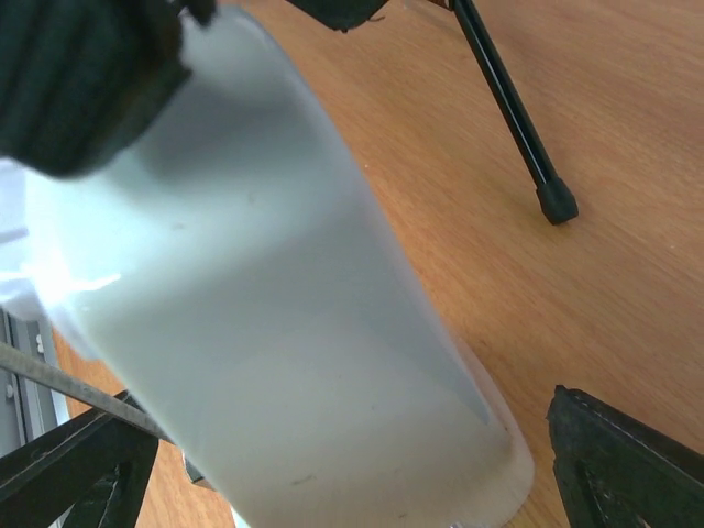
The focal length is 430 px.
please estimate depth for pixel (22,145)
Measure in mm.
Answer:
27
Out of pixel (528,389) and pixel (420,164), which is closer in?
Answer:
pixel (528,389)
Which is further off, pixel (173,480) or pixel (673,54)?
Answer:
pixel (673,54)
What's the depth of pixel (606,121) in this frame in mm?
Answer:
297
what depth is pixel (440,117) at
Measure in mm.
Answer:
328
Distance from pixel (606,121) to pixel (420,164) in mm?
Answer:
131
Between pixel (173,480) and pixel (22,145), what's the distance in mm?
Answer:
229
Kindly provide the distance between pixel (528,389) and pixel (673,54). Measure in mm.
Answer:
293
